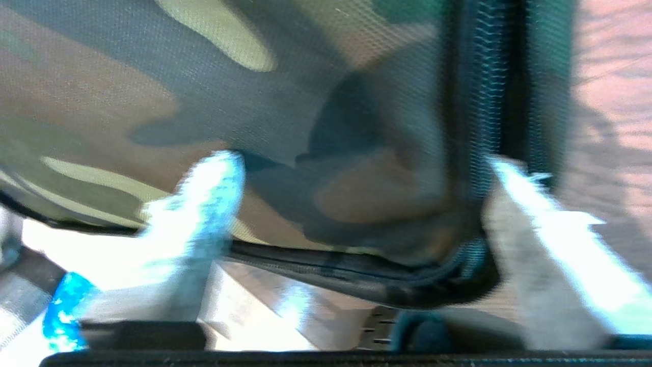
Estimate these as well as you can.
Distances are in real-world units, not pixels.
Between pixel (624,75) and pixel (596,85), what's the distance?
1.3 cm
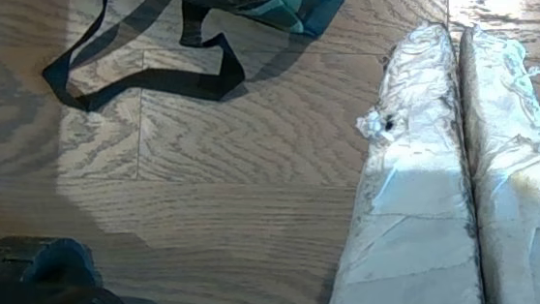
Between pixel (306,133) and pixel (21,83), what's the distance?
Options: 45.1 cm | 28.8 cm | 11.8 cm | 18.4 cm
28.8 cm
